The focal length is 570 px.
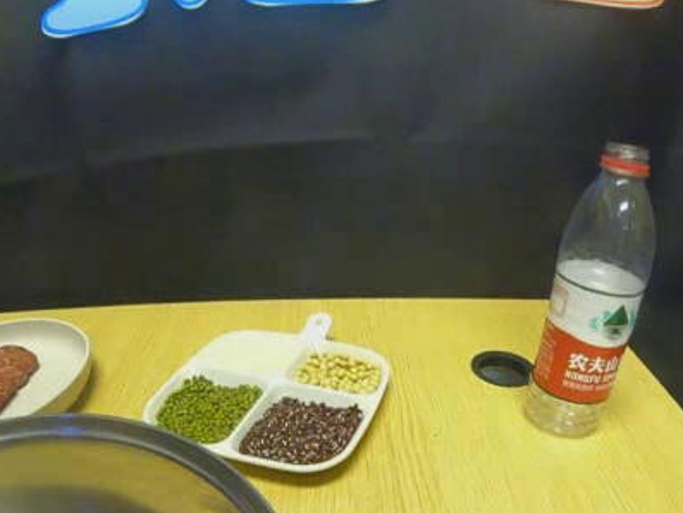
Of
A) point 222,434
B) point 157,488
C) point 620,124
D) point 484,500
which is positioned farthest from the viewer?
point 620,124

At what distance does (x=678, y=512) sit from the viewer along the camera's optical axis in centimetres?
27.3

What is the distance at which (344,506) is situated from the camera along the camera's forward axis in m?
0.294

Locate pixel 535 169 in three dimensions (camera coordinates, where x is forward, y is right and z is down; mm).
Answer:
(571, 206, -115)

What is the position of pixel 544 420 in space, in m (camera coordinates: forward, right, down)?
(0.365, 0.149, 0.128)

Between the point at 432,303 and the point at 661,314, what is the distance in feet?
0.963

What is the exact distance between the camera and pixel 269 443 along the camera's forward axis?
0.338 m

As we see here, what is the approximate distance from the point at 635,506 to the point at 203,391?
1.069ft

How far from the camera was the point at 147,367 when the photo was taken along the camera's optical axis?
461 millimetres

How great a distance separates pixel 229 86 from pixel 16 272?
13.69 inches

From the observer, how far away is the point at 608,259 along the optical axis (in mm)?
328

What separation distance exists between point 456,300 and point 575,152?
233 mm

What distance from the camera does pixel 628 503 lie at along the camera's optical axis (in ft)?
0.936

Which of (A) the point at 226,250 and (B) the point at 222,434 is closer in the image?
(B) the point at 222,434

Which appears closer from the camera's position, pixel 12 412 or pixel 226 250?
pixel 12 412

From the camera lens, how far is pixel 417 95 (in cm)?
55.0

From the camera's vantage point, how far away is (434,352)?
487 mm

